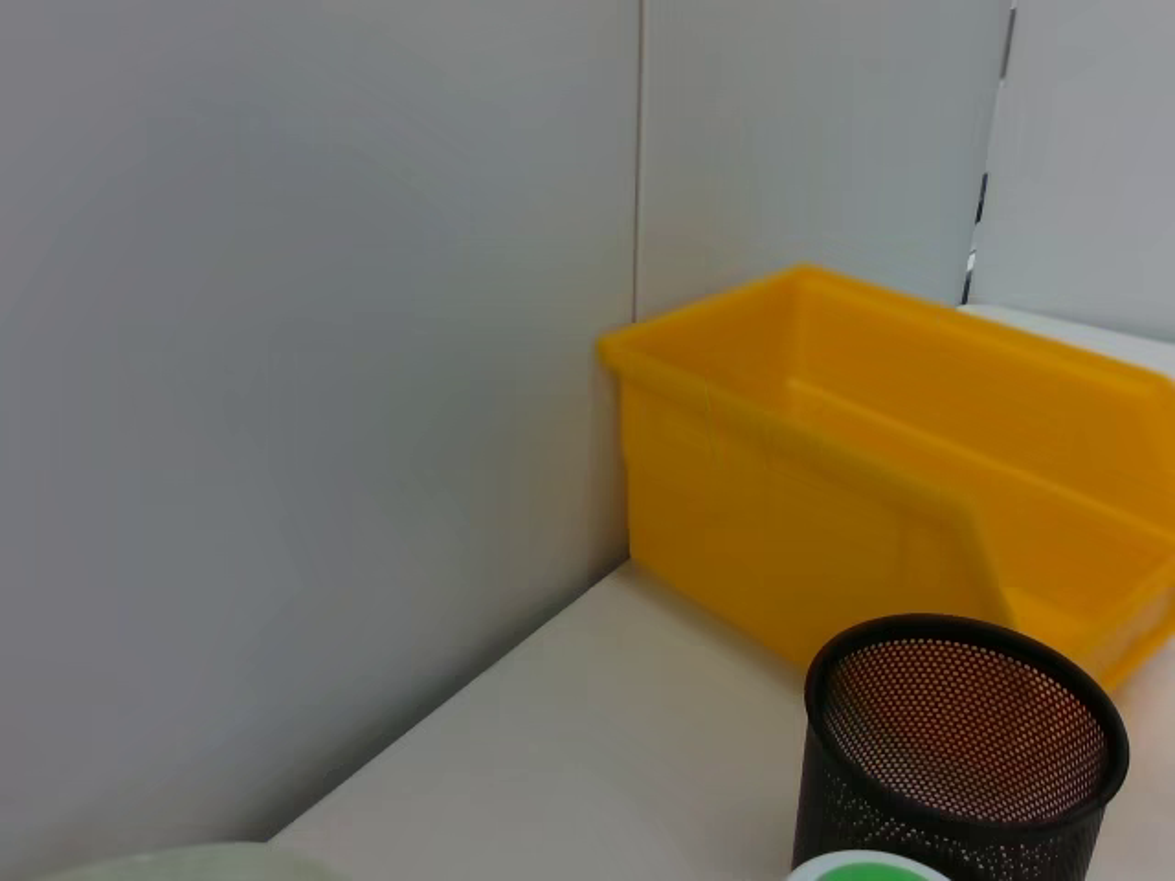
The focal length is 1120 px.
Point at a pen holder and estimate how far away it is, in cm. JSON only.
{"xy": [964, 753], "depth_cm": 35.2}
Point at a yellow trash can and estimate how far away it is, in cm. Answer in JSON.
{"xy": [884, 498], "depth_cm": 39.4}
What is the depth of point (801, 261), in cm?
61.1
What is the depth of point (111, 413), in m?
0.315
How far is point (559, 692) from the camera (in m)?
0.465
